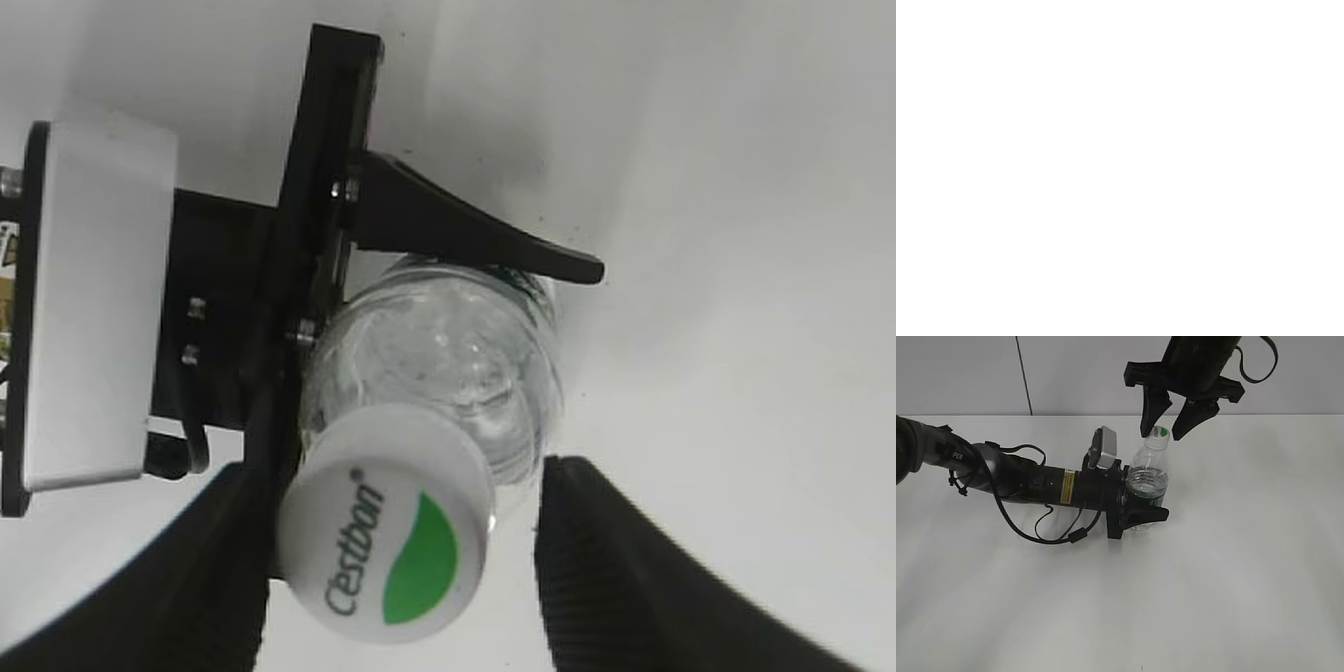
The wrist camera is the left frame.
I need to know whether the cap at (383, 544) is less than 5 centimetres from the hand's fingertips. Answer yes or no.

yes

